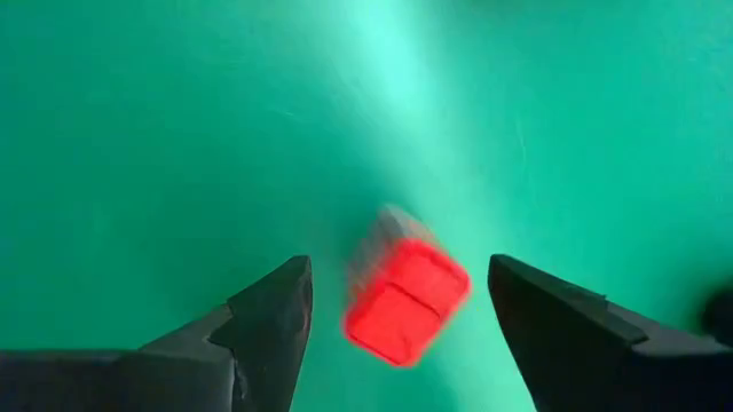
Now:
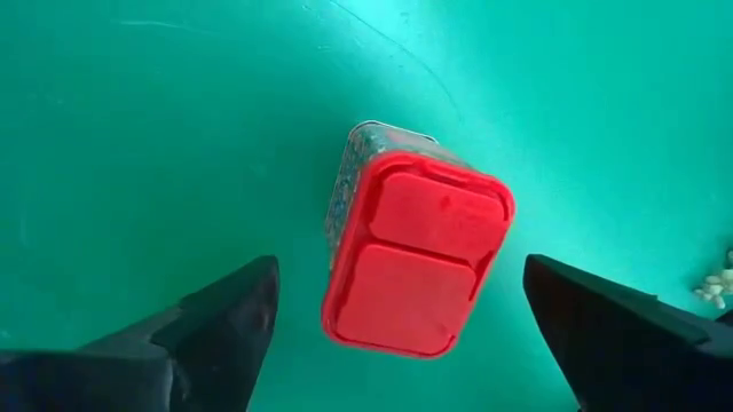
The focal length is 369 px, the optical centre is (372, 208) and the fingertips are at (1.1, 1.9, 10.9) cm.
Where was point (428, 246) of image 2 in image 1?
[418, 296]
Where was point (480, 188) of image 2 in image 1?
[452, 272]
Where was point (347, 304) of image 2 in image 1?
[365, 319]
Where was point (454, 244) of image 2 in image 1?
[431, 299]
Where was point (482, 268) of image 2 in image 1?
[443, 318]
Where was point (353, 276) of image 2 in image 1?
[373, 302]
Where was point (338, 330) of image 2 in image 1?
[354, 334]
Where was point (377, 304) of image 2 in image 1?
[380, 323]
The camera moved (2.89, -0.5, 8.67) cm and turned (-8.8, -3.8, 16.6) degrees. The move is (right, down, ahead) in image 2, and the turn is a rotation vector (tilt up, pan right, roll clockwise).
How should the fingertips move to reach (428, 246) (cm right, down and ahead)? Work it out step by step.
Same point in image 1: (418, 296)
Lens distortion: small
Corrected for the turn = (418, 296) rotated by (8.8, 3.8, -16.6) degrees = (457, 219)
Shift in x = 457 - 428 = 29 px
Pixels from centre = 457 - 372 = 85 px
Depth = (focal length * move right - pixels from centre * move ahead) / shift = (369 * 2.89 - 85 * 8.67) / 29 = (1066.41 - 736.95) / 29 = 329.46 / 29 = 11.4 cm
Right of the camera = (x - centre x) * depth / focal length = (428 - 372) * 11.4 / 369 = 1.7 cm
Down from the camera = (y - centre y) * depth / focal length = (246 - 208) * 11.4 / 369 = 1.2 cm
Offset = (right, down, depth) - fingertips = (1.7, 1.2, 11.4) - (1.1, 1.9, 10.9) = (0.6, -0.7, 0.5) cm
If I closed now, would that point be between the fingertips? maybe
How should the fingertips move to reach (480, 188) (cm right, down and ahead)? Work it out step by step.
Same point in image 1: (452, 272)
Lens distortion: small
Corrected for the turn = (452, 272) rotated by (8.8, 3.8, -16.6) degrees = (484, 187)
Shift in x = 484 - 480 = 4 px, too small to triangulate
Depth by eye ≈ 11.2 cm
Right of the camera = (x - centre x) * depth / focal length = (480 - 372) * 11.2 / 369 = 3.3 cm
Down from the camera = (y - centre y) * depth / focal length = (188 - 208) * 11.2 / 369 = -0.6 cm
Offset = (right, down, depth) - fingertips = (3.3, -0.6, 11.2) - (1.1, 1.9, 10.9) = (2.2, -2.5, 0.3) cm
If I closed now, would that point be between the fingertips? no
